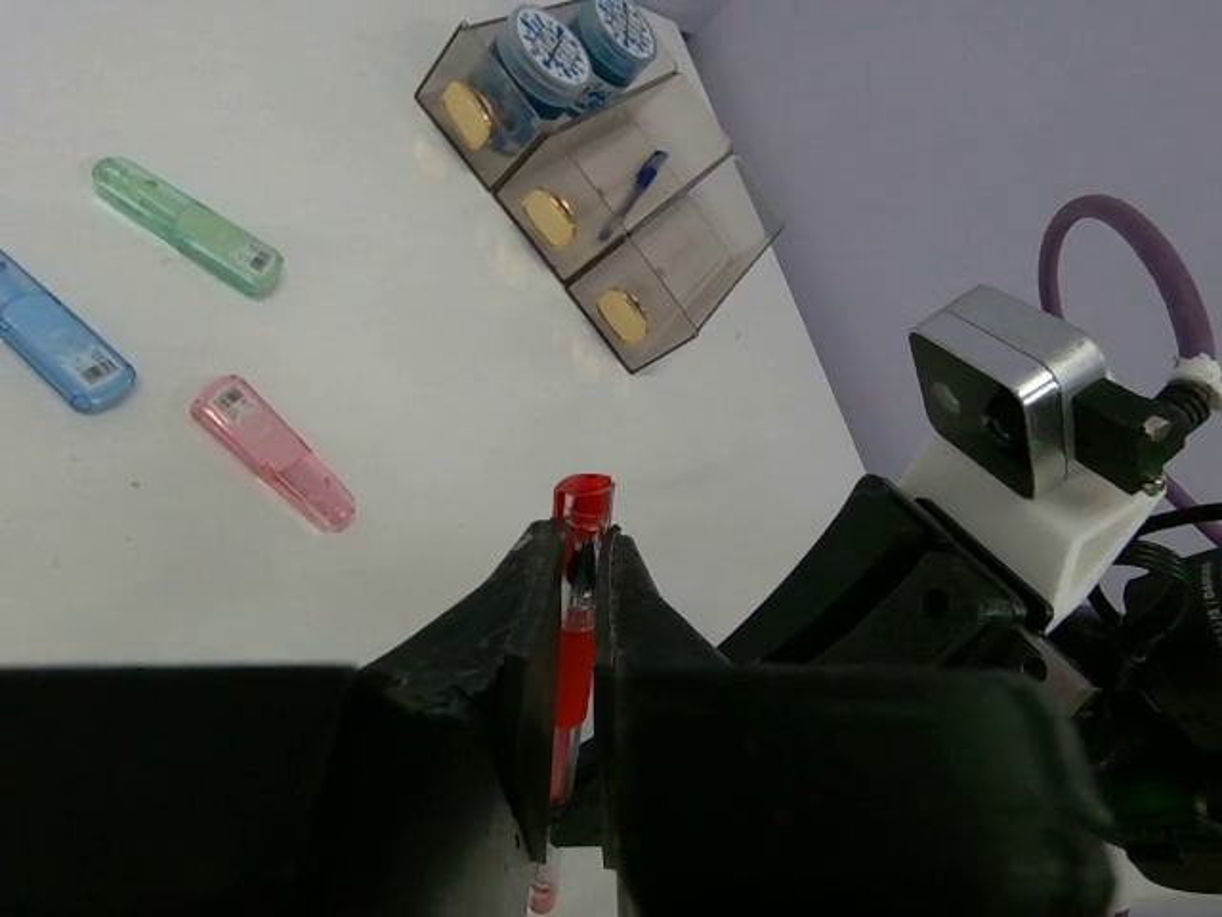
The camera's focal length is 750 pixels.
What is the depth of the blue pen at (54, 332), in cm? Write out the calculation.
Physical size ≈ 2.4 cm
Edges: (27, 360), (73, 314)
Size in pixels = sqrt((73 - 27)^2 + (360 - 314)^2) = 65 px
Depth = focal length * physical size / size in pixels = 750 * 2.4 / 65 = 27.7 cm
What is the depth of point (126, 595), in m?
0.288
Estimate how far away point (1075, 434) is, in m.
0.174
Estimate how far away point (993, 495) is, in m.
0.193
